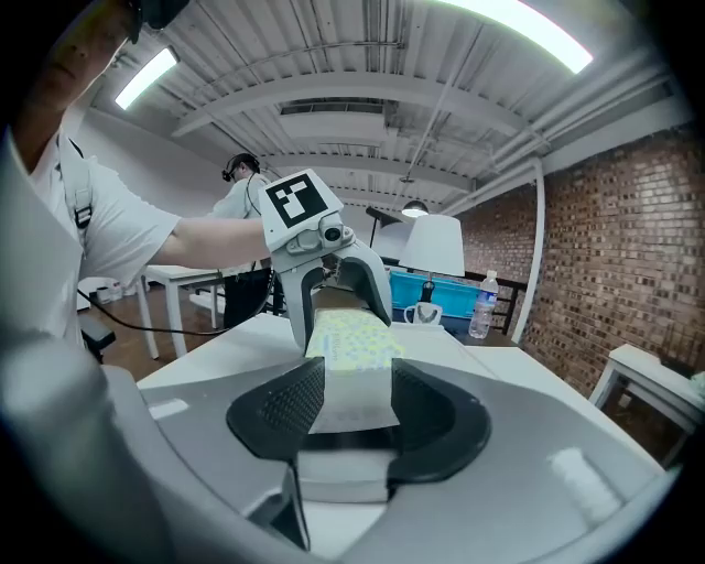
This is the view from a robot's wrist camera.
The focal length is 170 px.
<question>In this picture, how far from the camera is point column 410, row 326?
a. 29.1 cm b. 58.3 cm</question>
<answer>a. 29.1 cm</answer>
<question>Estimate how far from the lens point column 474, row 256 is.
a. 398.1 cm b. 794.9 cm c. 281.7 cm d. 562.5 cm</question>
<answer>c. 281.7 cm</answer>
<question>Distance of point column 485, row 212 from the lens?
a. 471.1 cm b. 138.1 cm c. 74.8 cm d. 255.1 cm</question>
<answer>d. 255.1 cm</answer>
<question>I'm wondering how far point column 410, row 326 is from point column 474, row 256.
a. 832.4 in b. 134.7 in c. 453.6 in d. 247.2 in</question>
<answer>b. 134.7 in</answer>
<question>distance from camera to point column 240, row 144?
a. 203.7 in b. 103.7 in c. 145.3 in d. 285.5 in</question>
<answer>b. 103.7 in</answer>
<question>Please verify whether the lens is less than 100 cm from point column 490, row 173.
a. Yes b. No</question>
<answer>b. No</answer>
